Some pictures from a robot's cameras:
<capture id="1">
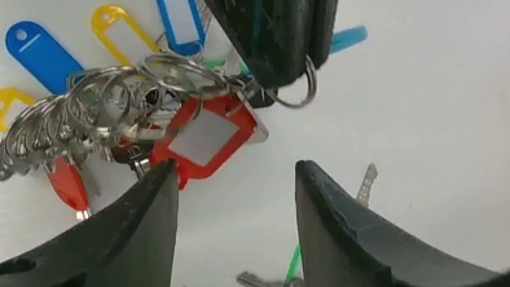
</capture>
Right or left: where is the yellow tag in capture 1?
Left

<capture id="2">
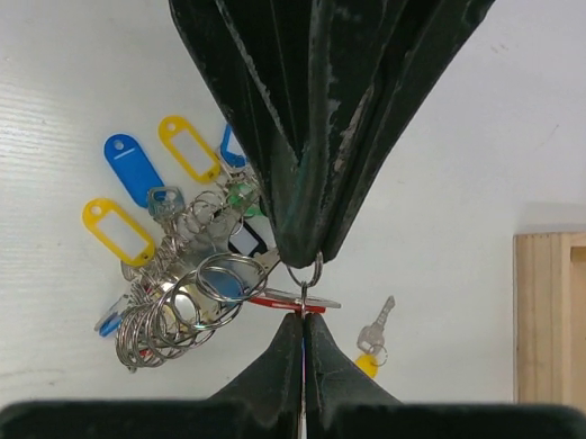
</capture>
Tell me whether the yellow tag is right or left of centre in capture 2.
Left

